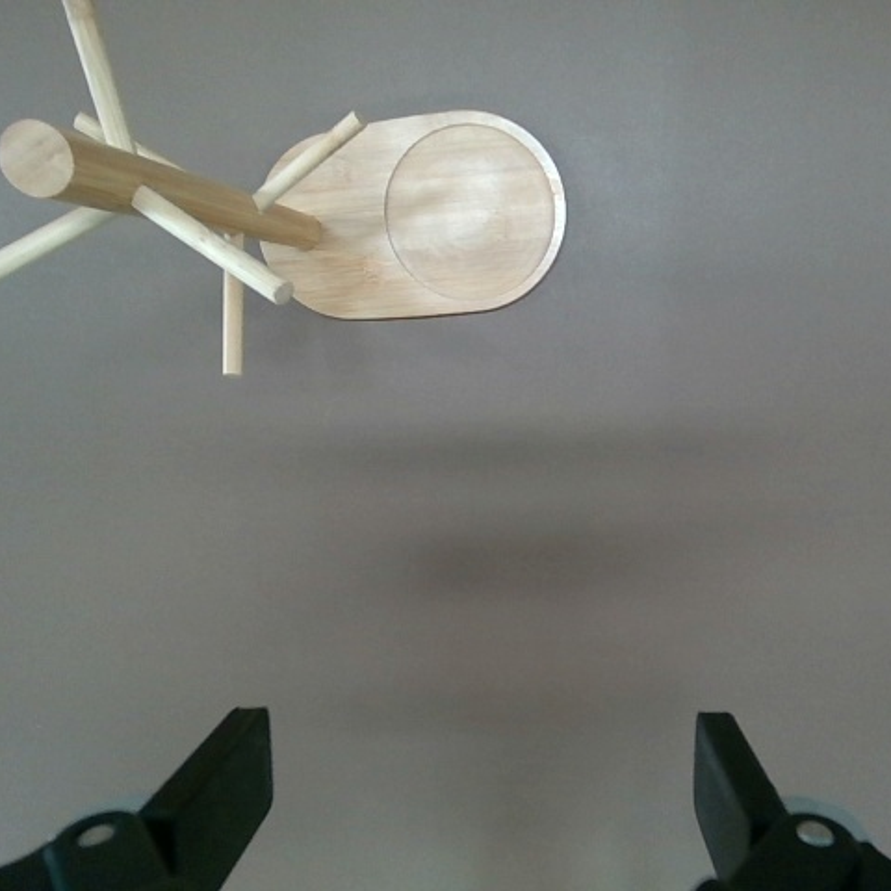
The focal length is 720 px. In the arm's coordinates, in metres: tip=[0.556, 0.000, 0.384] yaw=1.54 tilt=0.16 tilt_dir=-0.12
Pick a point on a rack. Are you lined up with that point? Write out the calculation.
Rack: pixel (435, 216)
Spot straight below the gripper: (525, 412)
Offset right in the picture: about -0.058 m
Offset up in the picture: about 0.140 m
Picture right, in the arm's axes = (cos(yaw), sin(yaw)) = (cos(1.54), sin(1.54)) = (0.031, 1.000)
Picture up, in the arm's axes = (-sin(yaw), cos(yaw)) = (-1.000, 0.031)
Move = offset right * picture right + offset up * picture up = -0.058 * (0.031, 1.000) + 0.140 * (-1.000, 0.031) = (-0.142, -0.054) m
New position = tip + move = (0.556, 0.000) + (-0.142, -0.054) = (0.414, -0.054) m
Distance to move = sqrt((-0.142)^2 + (-0.054)^2) = 0.152 m
Lined up (within 0.02 m)? 0.152 >= 0.02, so no
